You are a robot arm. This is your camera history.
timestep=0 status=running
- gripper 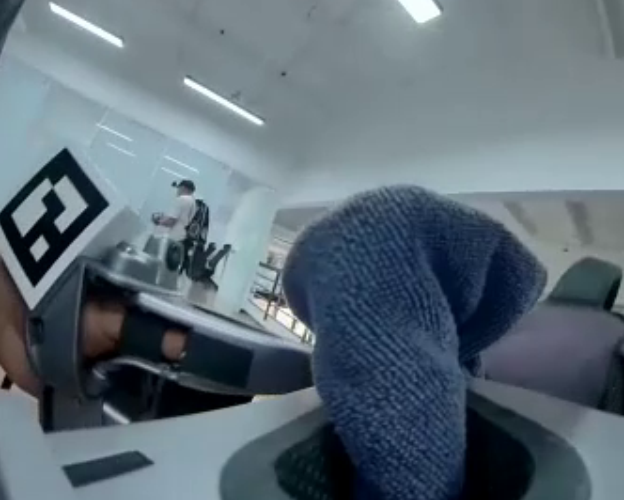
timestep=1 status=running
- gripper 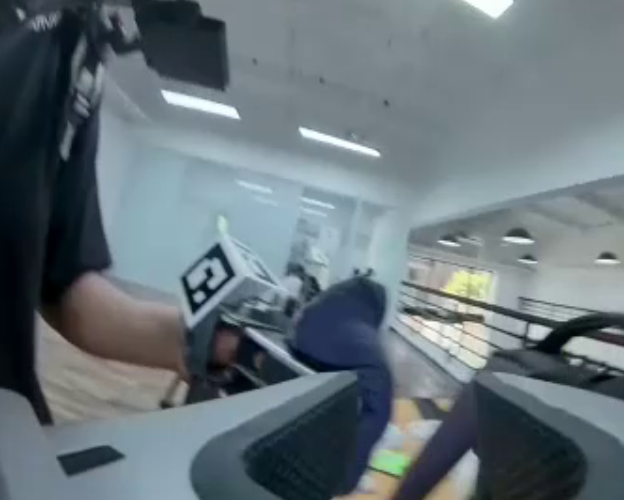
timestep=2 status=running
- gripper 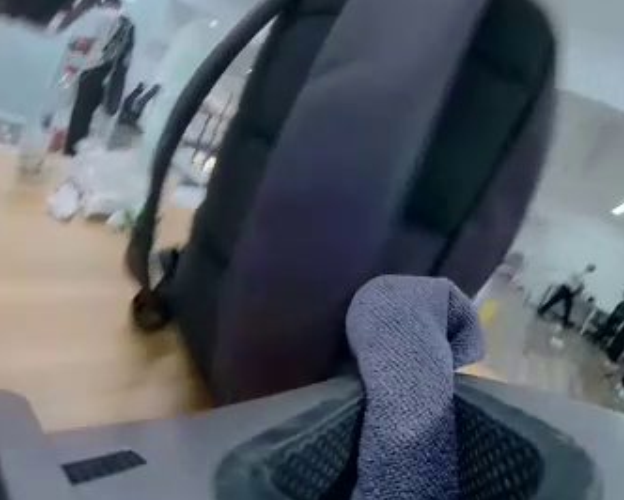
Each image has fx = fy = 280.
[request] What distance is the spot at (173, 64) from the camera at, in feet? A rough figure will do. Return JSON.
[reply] {"result_ft": 14}
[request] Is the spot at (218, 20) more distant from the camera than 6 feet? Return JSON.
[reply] {"result": true}
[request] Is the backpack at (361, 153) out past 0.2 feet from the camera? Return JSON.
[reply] {"result": true}
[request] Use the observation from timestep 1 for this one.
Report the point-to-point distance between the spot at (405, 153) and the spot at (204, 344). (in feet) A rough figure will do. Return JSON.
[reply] {"result_ft": 17}
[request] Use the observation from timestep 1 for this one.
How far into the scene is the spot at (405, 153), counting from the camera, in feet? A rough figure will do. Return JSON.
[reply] {"result_ft": 16}
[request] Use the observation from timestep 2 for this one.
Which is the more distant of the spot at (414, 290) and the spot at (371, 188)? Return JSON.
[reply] {"result": "spot at (371, 188)"}
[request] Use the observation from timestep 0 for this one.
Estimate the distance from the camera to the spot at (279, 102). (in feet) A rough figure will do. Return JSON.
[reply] {"result_ft": 15}
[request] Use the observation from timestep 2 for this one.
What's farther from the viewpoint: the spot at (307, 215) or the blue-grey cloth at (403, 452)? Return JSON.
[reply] {"result": "spot at (307, 215)"}
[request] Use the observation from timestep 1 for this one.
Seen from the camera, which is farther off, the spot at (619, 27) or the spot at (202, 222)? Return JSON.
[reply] {"result": "spot at (202, 222)"}
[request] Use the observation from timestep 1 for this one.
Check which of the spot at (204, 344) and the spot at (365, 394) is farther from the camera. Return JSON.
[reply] {"result": "spot at (204, 344)"}
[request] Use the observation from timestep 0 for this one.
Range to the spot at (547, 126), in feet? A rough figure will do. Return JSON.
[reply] {"result_ft": 5}
